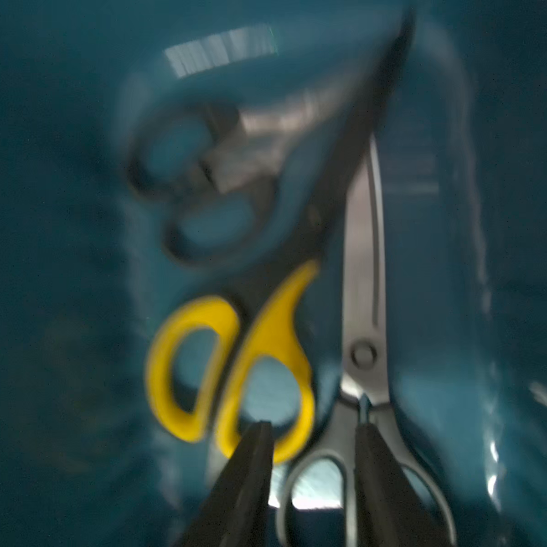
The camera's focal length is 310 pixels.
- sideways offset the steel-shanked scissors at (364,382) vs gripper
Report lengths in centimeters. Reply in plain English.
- For the steel-shanked scissors at (364,382): 2.1 cm to the right.
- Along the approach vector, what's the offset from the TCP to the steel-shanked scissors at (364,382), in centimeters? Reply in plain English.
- About 3.0 cm along the axis.
